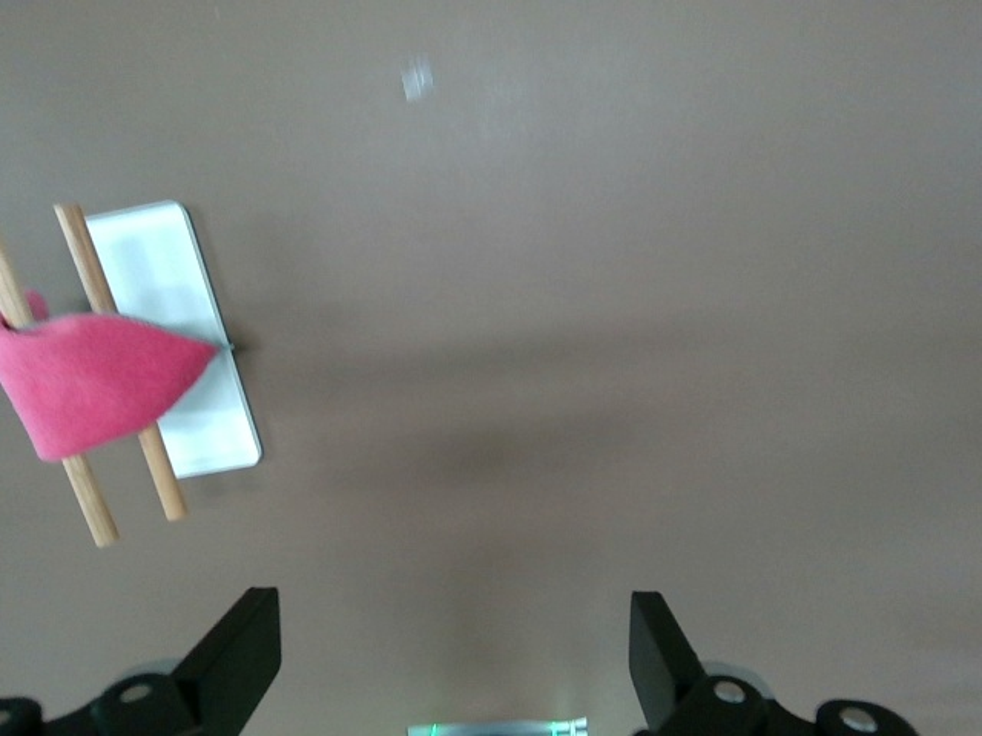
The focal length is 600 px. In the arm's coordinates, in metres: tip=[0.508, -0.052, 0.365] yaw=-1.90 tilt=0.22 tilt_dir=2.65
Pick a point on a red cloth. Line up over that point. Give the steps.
Red cloth: pixel (86, 379)
Where the gripper would land: (498, 316)
Offset right in the image ≈ -0.282 m
Offset up in the image ≈ -0.013 m
Image right, in the arm's axes = (cos(yaw), sin(yaw)) = (cos(-1.90), sin(-1.90)) = (-0.323, -0.946)
Image up, in the arm's axes = (-sin(yaw), cos(yaw)) = (0.946, -0.323)
Move = offset right × image right + offset up × image up = -0.282 × (-0.323, -0.946) + (-0.013) × (0.946, -0.323) = (0.079, 0.271) m
Goal = tip + move = (0.508, -0.052) + (0.079, 0.271) = (0.587, 0.219) m
Distance to move = √(0.079² + 0.271²) = 0.282 m
Lined up before moving (within 0.02 m)? 0.282 ≥ 0.02, so no
